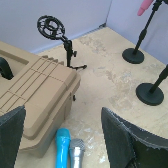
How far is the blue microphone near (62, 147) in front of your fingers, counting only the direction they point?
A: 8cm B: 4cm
A
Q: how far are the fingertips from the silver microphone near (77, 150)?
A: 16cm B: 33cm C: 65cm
B
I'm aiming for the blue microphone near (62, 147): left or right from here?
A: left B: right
A
